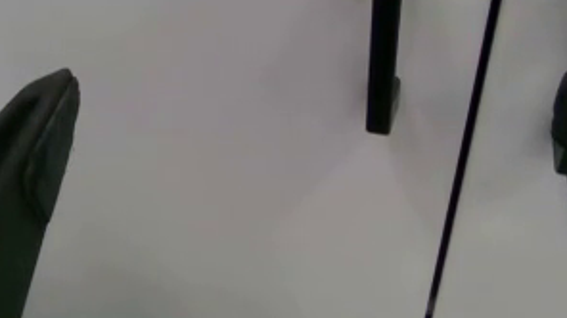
Of the spot at pixel (439, 217) and the spot at pixel (378, 73), which is a longer way from the camera? Tell me briefly. Probably the spot at pixel (439, 217).
Judging by depth only, is the spot at pixel (29, 110) nearer to the viewer than the spot at pixel (90, 234)? Return a boolean. true
which one is more distant the spot at pixel (255, 64) or the spot at pixel (177, 269)
Tell me briefly. It's the spot at pixel (177, 269).
Estimate the camera's range to the spot at pixel (94, 41). Tell me briefly. Around 32.3 centimeters.
What's the straight distance from the spot at pixel (94, 41) over to the spot at pixel (378, 73)? Tell me briefly. About 15.5 centimeters, straight-line.
